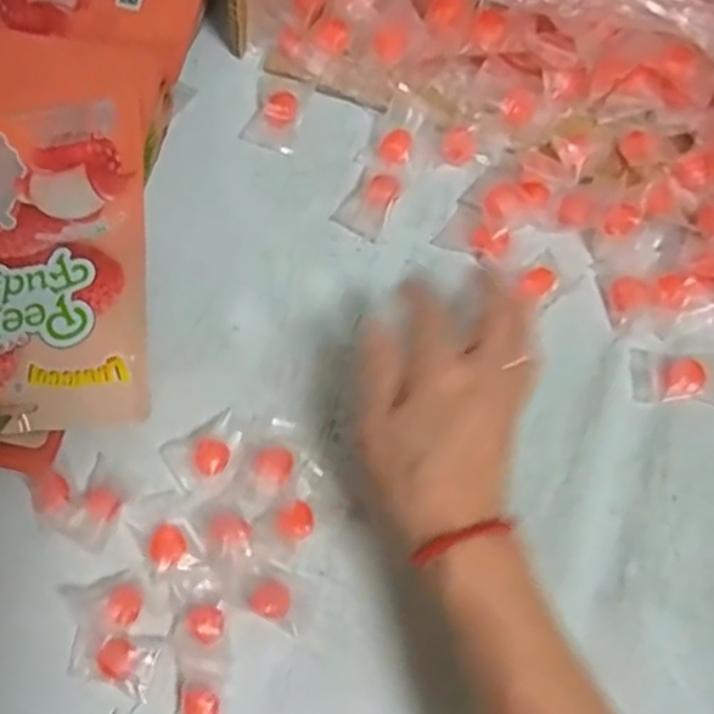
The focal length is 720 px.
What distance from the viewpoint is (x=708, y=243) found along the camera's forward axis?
1.567ft

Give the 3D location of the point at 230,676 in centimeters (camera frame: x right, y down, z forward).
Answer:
(-6.7, 17.2, 36.4)

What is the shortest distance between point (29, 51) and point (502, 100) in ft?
1.007

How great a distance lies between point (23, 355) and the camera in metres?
0.379

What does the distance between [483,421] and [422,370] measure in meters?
0.037

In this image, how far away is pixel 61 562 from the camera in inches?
14.61

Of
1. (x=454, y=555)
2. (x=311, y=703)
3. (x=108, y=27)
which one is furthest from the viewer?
(x=108, y=27)

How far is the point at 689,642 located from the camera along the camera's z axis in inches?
16.21

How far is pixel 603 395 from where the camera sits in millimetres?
459

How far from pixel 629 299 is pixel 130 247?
0.980 ft

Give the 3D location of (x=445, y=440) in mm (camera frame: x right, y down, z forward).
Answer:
(39, 40, 340)

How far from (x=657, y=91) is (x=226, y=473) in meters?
0.360

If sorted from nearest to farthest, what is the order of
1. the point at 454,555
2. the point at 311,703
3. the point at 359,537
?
the point at 454,555
the point at 311,703
the point at 359,537

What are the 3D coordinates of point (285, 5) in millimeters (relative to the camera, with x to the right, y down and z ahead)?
(-52, -231, 508)

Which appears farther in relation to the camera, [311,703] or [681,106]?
[681,106]

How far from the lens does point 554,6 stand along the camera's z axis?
420mm

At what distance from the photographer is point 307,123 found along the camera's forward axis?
0.500 metres

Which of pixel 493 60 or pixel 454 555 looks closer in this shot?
pixel 454 555

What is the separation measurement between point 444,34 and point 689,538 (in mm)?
335

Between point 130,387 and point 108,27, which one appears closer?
point 130,387

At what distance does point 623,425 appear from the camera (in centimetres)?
45.2

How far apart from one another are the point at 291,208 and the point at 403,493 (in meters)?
0.227

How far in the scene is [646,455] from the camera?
449 mm
